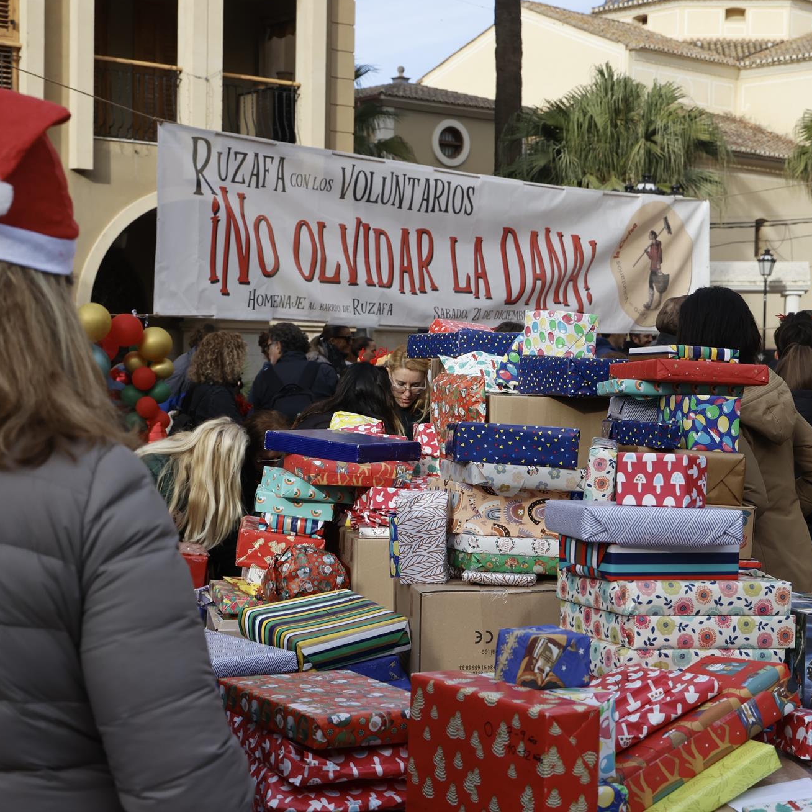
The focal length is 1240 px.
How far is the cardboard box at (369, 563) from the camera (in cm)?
426.2
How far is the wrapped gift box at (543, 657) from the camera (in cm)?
246.1
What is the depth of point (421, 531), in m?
3.799
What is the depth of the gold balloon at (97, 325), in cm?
889.8
